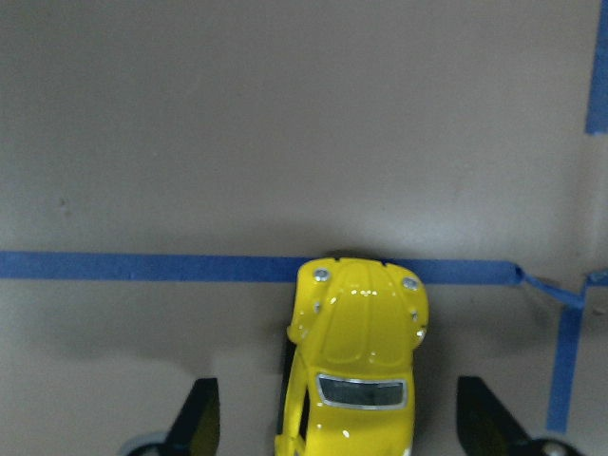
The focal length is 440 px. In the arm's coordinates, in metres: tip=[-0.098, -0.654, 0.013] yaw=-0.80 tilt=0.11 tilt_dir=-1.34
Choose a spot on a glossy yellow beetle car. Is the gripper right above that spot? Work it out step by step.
Glossy yellow beetle car: pixel (359, 318)
Spot straight below the gripper: (340, 387)
Gap right in the image ≈ 0.005 m
Gap up in the image ≈ 0.030 m
Image right, in the arm's axes = (cos(yaw), sin(yaw)) = (cos(-0.80), sin(-0.80)) = (0.697, -0.717)
Image up, in the arm's axes = (-sin(yaw), cos(yaw)) = (0.717, 0.697)
Move = gap right × image right + gap up × image up = 0.005 × (0.697, -0.717) + 0.030 × (0.717, 0.697) = (0.025, 0.017) m
Target = tip + move = (-0.098, -0.654) + (0.025, 0.017) = (-0.073, -0.637) m
Distance to move = √(0.025² + 0.017²) = 0.030 m
Lined up (within 0.02 m)? 0.030 ≥ 0.02, so no
